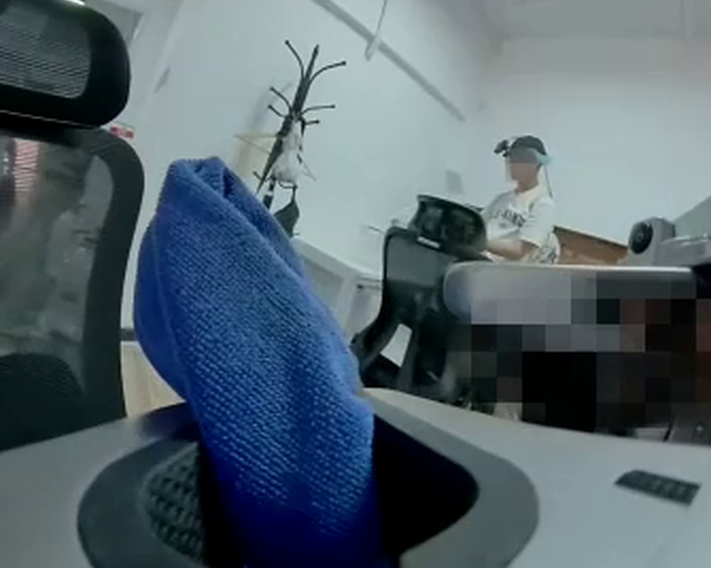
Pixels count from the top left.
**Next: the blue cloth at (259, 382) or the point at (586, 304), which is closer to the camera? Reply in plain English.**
Comparing how far the blue cloth at (259, 382) and the point at (586, 304) are from the camera, the nearer is the blue cloth at (259, 382).

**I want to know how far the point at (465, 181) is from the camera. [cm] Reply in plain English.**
The z-distance from the camera to the point at (465, 181) is 286.8 centimeters.

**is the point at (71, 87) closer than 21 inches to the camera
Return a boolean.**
true

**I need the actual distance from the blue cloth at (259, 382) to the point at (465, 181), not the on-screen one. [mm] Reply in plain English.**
Straight-line distance, the blue cloth at (259, 382) to the point at (465, 181): 3142 millimeters.

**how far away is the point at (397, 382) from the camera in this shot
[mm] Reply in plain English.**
Along the camera's viewing axis, the point at (397, 382) is 1298 millimeters out.

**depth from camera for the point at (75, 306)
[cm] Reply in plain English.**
Looking through the camera, the point at (75, 306) is about 32.6 centimeters away.

